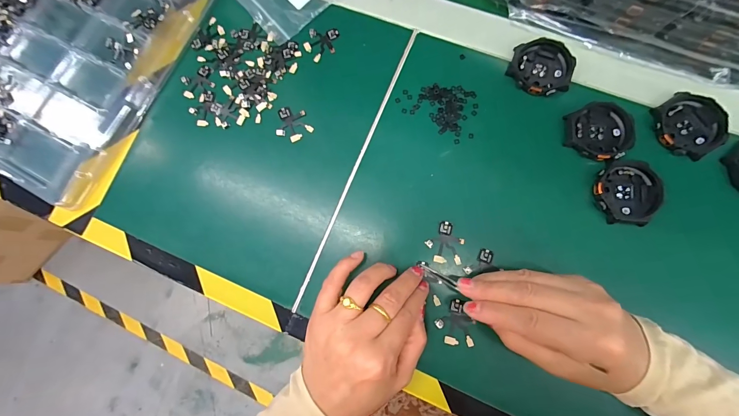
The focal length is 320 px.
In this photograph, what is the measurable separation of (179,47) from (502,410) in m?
0.436

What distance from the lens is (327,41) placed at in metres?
0.310

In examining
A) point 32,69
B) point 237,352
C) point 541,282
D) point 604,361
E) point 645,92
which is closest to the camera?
point 604,361

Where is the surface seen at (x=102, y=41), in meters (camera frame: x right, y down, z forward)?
(-0.262, -0.163, 0.312)

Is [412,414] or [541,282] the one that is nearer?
[541,282]

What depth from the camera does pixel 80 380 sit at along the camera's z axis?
3.582 ft

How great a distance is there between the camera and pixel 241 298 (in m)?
0.274

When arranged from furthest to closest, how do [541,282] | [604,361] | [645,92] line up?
[645,92] → [541,282] → [604,361]

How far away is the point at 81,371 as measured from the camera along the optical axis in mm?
1106

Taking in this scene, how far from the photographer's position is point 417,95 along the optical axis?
0.964 ft

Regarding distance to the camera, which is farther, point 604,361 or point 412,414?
point 412,414

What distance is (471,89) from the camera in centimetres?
29.1

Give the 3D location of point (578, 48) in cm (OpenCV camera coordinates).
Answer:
(18.8, -14.3, 28.5)

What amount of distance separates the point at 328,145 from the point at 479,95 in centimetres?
14.6

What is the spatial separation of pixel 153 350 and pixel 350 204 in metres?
1.156

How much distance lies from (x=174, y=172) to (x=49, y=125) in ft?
0.444

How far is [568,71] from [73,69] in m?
0.468

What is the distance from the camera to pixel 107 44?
312mm

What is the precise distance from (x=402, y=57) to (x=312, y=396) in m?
0.297

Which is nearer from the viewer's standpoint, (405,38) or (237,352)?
(405,38)

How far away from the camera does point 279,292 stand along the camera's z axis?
0.891ft

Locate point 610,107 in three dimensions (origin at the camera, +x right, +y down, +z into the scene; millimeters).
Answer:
(207, -87, 274)

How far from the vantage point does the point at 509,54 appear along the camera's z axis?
0.957 feet
